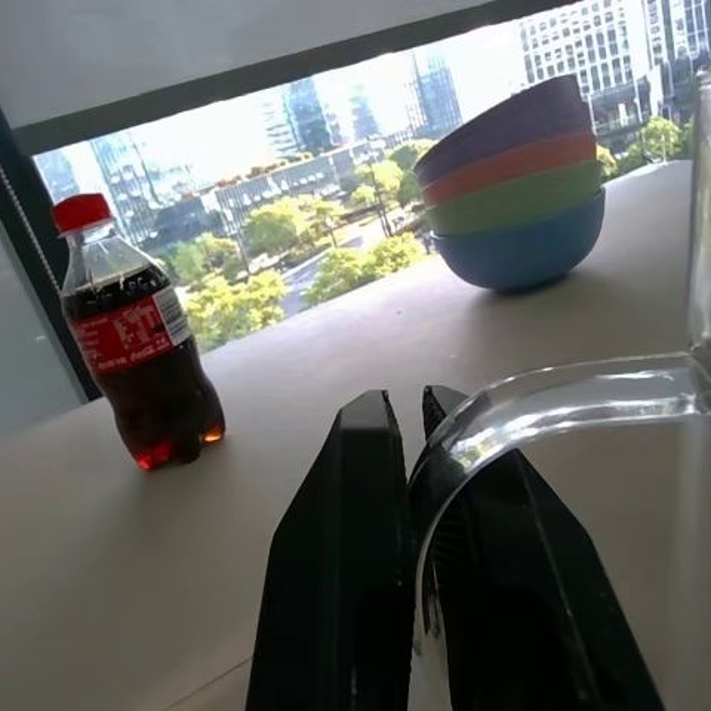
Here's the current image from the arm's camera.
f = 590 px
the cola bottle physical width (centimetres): 5.6
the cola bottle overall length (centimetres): 15.1
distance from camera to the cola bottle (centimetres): 29.4
